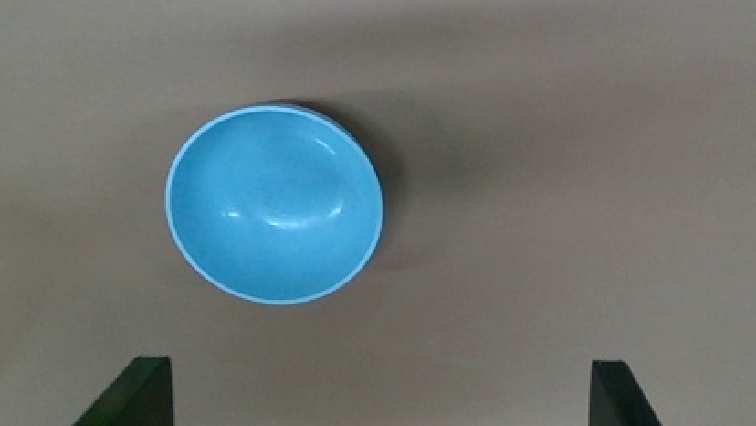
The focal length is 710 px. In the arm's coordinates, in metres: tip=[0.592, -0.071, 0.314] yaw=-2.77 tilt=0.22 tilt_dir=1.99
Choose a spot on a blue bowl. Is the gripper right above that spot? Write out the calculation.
Blue bowl: pixel (271, 196)
Going straight down, the gripper lands at: (406, 56)
Gap right in the picture ≈ -0.095 m
Gap up in the picture ≈ -0.093 m
Picture right, in the arm's axes = (cos(yaw), sin(yaw)) = (cos(-2.77), sin(-2.77)) = (-0.932, -0.363)
Picture up, in the arm's axes = (-sin(yaw), cos(yaw)) = (0.363, -0.932)
Move = gap right × picture right + gap up × picture up = -0.095 × (-0.932, -0.363) + (-0.093) × (0.363, -0.932) = (0.055, 0.121) m
Goal = tip + move = (0.592, -0.071) + (0.055, 0.121) = (0.647, 0.050) m
Length of the move = √(0.055² + 0.121²) = 0.133 m
Lined up (within 0.02 m)? 0.133 ≥ 0.02, so no
